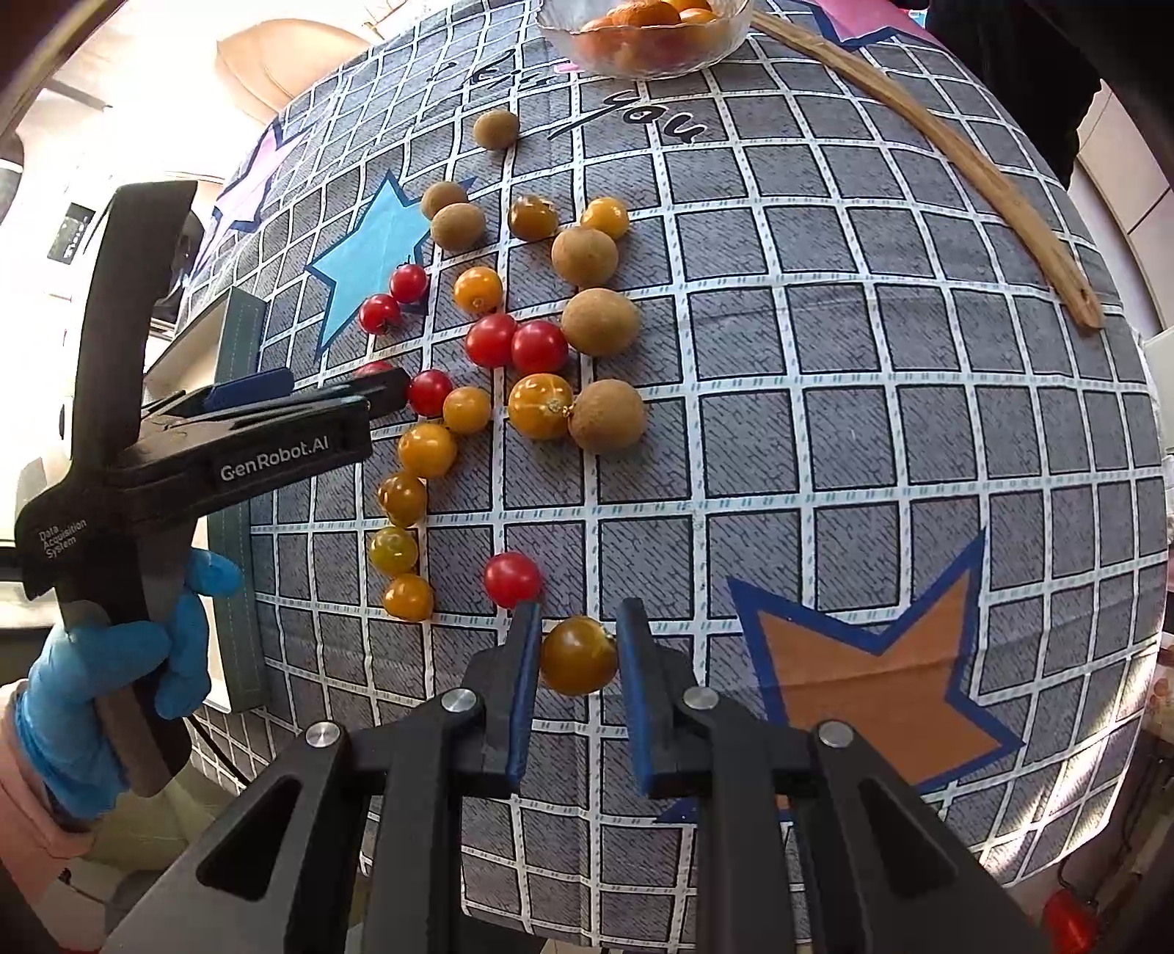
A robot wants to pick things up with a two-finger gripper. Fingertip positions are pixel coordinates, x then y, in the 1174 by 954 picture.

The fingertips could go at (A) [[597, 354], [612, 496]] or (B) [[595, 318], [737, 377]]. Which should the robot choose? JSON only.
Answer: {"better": "A", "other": "misses"}

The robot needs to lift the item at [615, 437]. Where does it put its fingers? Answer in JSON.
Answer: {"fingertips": [[565, 470], [658, 374]]}

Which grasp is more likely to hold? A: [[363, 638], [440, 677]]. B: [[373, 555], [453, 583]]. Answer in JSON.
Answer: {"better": "B", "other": "misses"}

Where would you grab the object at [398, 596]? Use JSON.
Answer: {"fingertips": [[367, 478], [469, 523]]}

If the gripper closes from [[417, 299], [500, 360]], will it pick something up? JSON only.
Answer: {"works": false, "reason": "finger_hits_object"}

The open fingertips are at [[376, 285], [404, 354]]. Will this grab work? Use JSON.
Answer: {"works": true}

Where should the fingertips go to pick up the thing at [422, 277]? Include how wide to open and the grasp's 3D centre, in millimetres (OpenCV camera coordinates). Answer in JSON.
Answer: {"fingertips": [[383, 287], [418, 321]], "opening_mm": 40, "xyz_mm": [-90, -102, 203]}

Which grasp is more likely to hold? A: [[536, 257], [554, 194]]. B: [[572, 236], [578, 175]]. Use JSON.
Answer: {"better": "A", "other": "slips"}

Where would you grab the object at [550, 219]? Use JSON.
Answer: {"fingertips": [[537, 261], [540, 192]]}

